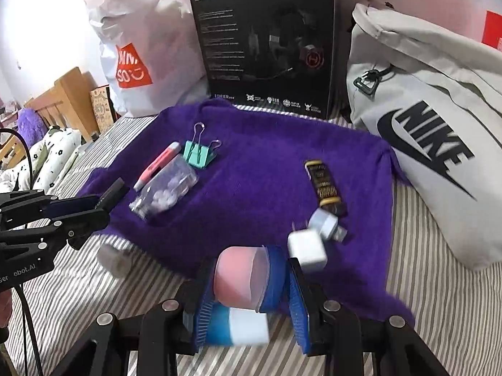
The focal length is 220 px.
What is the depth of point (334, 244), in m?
0.195
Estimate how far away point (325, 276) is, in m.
0.179
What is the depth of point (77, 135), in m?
0.774
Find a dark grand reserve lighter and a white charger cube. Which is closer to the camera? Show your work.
Dark grand reserve lighter: pixel (331, 201), depth ≈ 21.0 cm
White charger cube: pixel (305, 244), depth ≈ 17.3 cm
Compare the depths: 17.3 < 21.0
Closer to the camera: white charger cube
